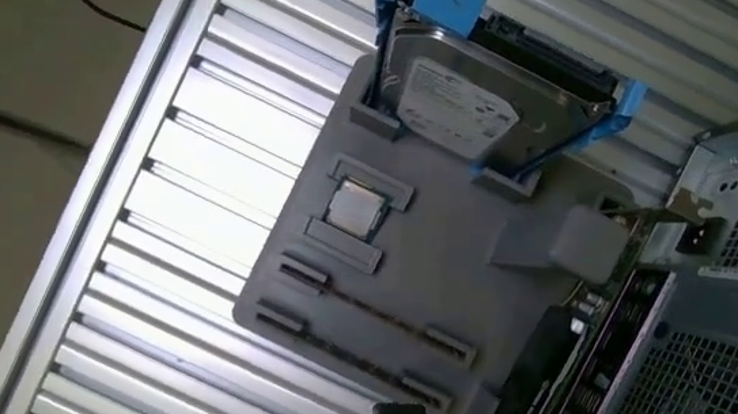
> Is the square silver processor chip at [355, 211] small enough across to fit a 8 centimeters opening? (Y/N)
Y
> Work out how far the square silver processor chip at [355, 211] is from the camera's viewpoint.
35.9 centimeters
